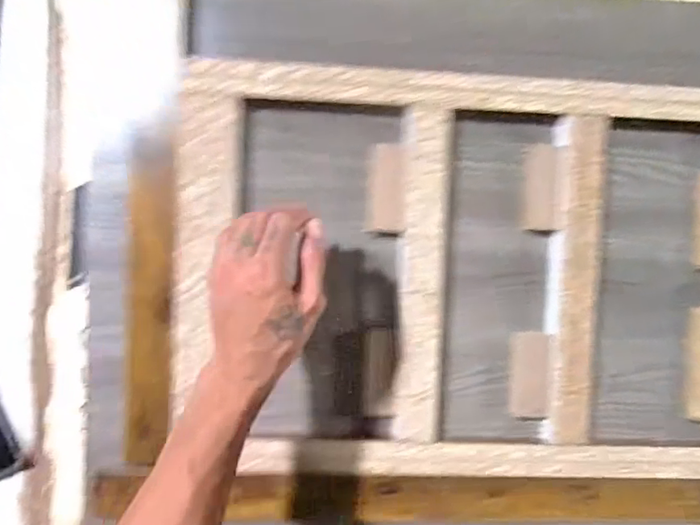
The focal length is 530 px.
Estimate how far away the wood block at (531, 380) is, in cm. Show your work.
Edges: (530, 331), (528, 419)
True size ≈ 8.6 cm
Apparent size = √((530 - 528)² + (419 - 331)²) = 88 px
Depth = focal length × true size / apparent size = 530 × 8.6 / 88 = 51.8 cm
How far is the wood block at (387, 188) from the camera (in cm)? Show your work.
Edges: (386, 143), (384, 233)
True size ≈ 8.5 cm
Apparent size = √((386 - 384)² + (233 - 143)²) = 90 px
Depth = focal length × true size / apparent size = 530 × 8.5 / 90 = 50.1 cm
